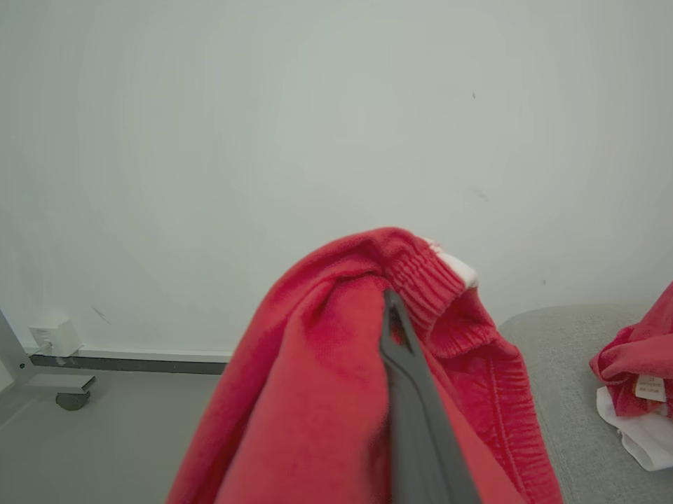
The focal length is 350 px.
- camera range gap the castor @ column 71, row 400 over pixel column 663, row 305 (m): 0.569
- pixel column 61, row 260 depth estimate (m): 0.852
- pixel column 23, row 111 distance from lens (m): 0.725
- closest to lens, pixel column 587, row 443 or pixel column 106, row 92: pixel column 587, row 443
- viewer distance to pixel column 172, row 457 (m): 0.672
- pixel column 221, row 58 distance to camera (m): 0.602
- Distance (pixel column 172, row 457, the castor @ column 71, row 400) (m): 0.327
